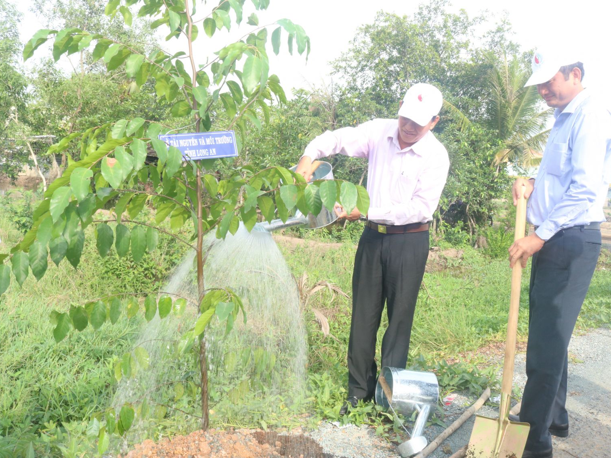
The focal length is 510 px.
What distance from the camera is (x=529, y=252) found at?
2.60 m

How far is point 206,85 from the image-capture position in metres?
2.33

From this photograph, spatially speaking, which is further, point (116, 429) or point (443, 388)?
point (443, 388)

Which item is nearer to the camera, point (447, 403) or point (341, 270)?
point (447, 403)

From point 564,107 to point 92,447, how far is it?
3041 millimetres

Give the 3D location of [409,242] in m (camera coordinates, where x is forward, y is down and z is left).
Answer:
(3.18, 0.08, -0.65)

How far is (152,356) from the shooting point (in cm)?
277

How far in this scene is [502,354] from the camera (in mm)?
4835

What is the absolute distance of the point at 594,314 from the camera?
255 inches

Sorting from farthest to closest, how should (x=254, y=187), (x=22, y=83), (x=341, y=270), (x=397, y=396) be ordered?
(x=22, y=83) > (x=341, y=270) > (x=397, y=396) > (x=254, y=187)

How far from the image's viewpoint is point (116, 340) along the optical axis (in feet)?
14.0

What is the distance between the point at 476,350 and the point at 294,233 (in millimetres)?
6920

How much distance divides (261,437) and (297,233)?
869cm

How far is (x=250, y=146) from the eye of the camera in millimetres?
12852

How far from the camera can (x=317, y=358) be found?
440 cm

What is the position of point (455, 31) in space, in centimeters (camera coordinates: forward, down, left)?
(1636, -633, -482)

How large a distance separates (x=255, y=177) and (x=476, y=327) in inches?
169

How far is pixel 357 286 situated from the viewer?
11.1 feet

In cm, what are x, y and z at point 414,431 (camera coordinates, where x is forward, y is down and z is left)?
(300, 119, -64)

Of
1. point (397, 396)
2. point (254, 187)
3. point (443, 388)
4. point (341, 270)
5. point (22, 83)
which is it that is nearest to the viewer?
point (254, 187)

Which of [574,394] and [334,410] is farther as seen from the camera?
[574,394]

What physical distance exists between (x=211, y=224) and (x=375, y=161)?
1.32 m

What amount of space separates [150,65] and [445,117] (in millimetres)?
13524
